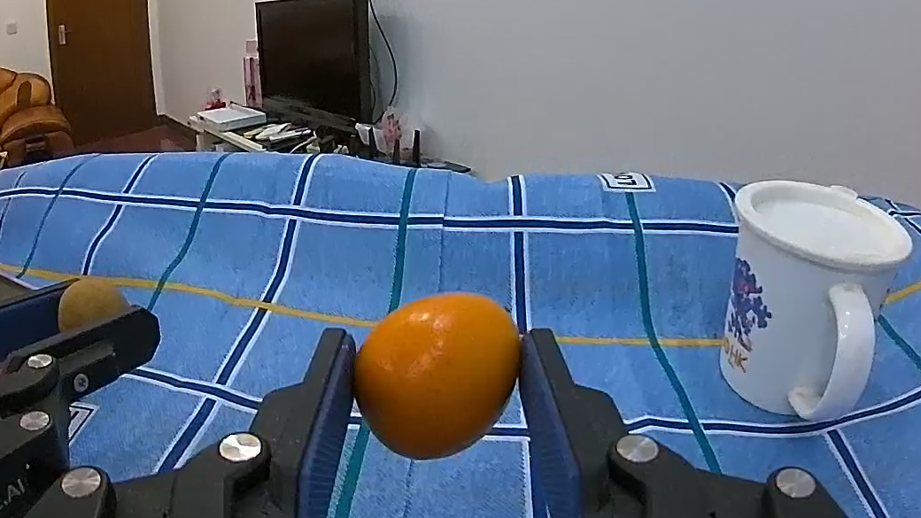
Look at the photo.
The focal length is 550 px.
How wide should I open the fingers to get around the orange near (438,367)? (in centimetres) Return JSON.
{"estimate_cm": 3.9}
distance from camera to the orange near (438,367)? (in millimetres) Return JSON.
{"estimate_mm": 106}
